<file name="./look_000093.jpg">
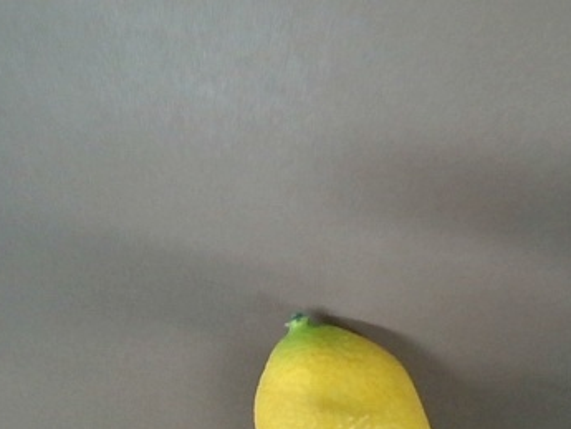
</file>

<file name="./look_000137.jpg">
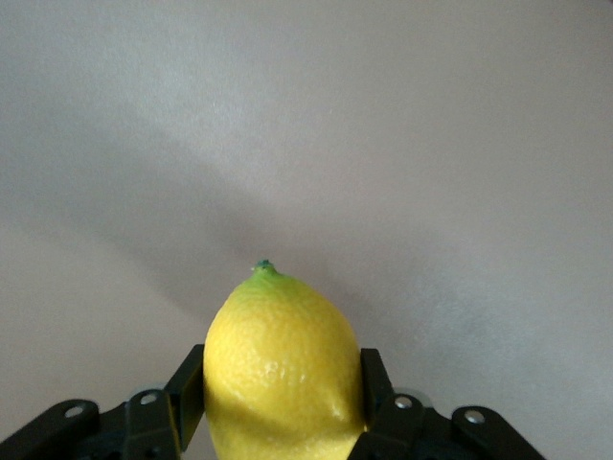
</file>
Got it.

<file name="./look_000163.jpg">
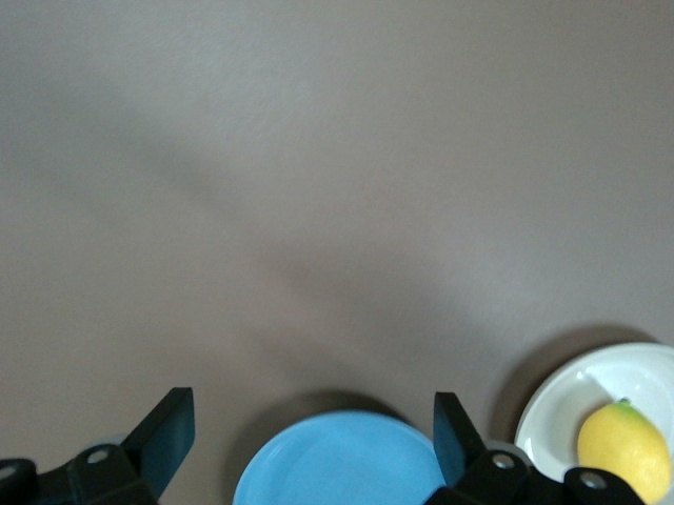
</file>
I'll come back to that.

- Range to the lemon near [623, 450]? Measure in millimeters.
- about 336 mm
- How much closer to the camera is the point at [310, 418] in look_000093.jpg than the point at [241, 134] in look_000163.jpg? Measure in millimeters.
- 106 mm
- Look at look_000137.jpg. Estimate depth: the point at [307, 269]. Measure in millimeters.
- about 246 mm
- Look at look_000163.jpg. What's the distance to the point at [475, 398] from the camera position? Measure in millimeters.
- about 373 mm
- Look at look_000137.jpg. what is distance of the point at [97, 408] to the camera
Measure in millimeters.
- about 110 mm
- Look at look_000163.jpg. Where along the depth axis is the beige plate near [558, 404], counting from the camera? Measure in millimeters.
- about 367 mm
